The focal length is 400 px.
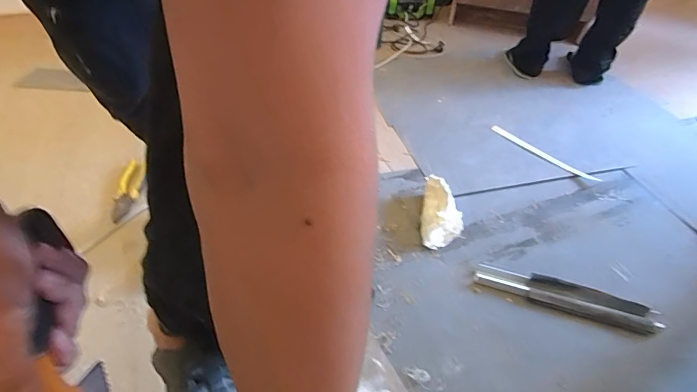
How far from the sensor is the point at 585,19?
5.007ft

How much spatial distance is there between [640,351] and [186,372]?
0.774m

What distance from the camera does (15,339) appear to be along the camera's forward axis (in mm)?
180

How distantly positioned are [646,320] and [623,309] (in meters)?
0.039

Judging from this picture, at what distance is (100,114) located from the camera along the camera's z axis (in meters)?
1.606

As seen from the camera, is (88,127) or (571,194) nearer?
(571,194)

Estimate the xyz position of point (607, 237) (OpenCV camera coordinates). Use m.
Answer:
(0.614, 0.098, 0.941)

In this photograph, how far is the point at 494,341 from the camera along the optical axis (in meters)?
0.735

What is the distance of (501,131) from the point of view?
1285mm

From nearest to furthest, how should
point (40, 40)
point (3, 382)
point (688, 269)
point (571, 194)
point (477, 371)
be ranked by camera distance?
point (3, 382)
point (477, 371)
point (688, 269)
point (571, 194)
point (40, 40)

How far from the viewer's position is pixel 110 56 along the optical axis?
0.424 m

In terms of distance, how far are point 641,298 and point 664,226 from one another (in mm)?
313

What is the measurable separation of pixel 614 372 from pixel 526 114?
91.4 cm

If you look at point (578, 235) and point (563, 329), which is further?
point (578, 235)

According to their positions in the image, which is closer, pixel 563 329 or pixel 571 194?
pixel 563 329

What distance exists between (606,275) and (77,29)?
99.9cm

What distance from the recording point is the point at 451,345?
28.83 inches

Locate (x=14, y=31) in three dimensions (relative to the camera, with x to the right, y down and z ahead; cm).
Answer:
(-124.9, -61.6, 148.6)

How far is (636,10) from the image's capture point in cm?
137.5

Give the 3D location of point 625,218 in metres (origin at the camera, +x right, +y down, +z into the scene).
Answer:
(0.675, 0.055, 0.968)

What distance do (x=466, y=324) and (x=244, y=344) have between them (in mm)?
676

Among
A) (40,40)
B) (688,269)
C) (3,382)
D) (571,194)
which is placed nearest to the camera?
(3,382)

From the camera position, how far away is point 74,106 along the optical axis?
156.6 cm
